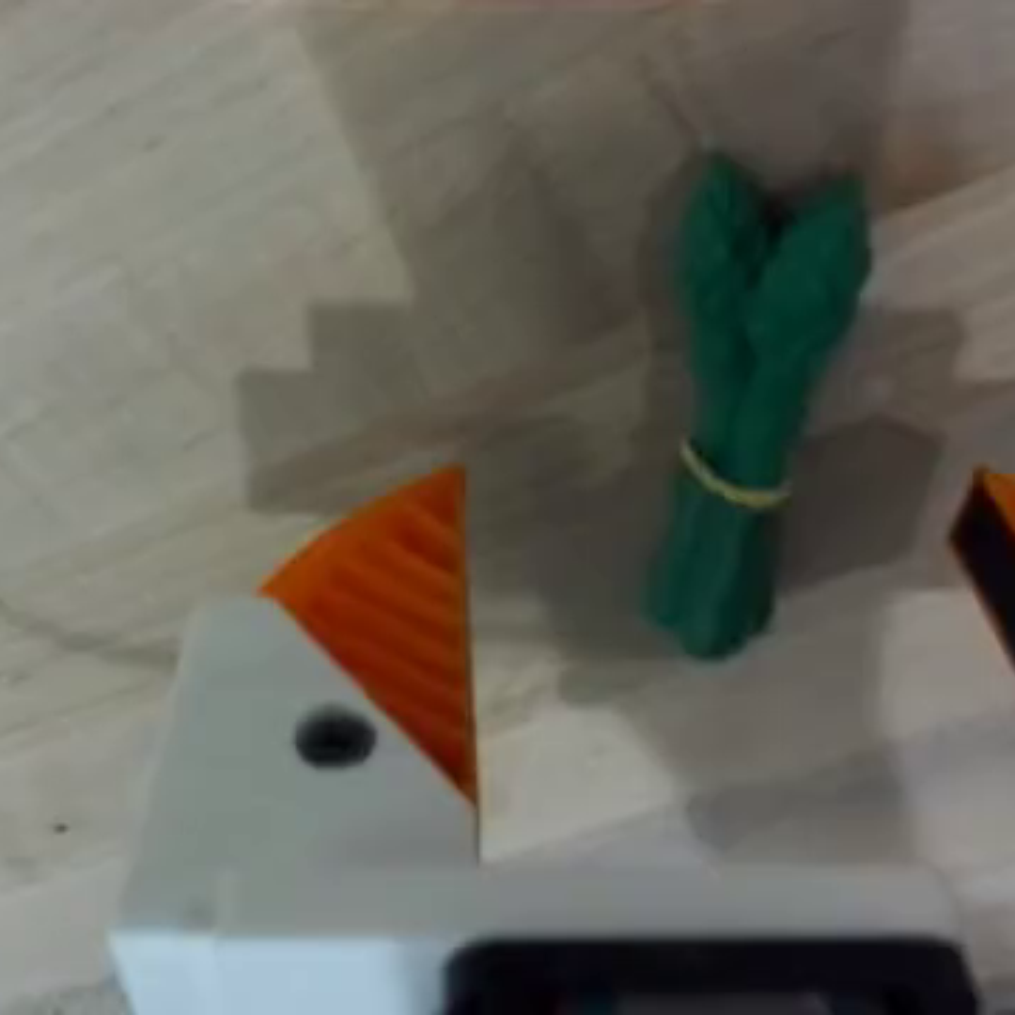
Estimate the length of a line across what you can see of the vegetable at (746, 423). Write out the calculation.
Physical size ~ 8.9 cm
Opposite edges: (709, 657), (783, 195)
Size in the image = sqrt((783 - 709)**2 + (657 - 195)**2) = 468 px
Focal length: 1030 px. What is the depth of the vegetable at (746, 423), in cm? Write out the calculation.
Depth = focal length * physical size / size in the image = 1030 * 8.9 / 468 = 19.6 cm
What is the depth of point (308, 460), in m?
0.211
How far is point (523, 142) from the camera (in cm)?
18.3
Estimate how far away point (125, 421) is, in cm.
20.7
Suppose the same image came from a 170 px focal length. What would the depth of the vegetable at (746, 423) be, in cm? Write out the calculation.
Depth = focal length * physical size / size in the image = 170 * 8.9 / 468 = 3.2 cm
